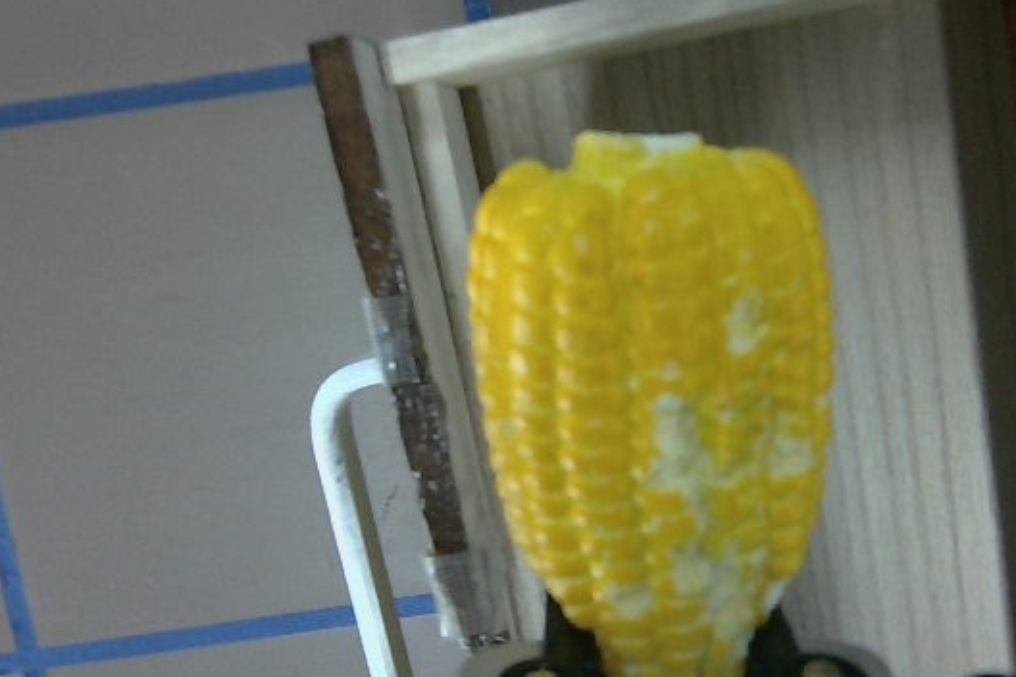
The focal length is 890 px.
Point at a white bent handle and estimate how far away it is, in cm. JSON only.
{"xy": [337, 458], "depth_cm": 23.8}
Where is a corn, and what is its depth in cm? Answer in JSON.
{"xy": [649, 299], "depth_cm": 10.6}
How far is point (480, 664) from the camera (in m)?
0.122
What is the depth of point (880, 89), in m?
0.251
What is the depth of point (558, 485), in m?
0.116
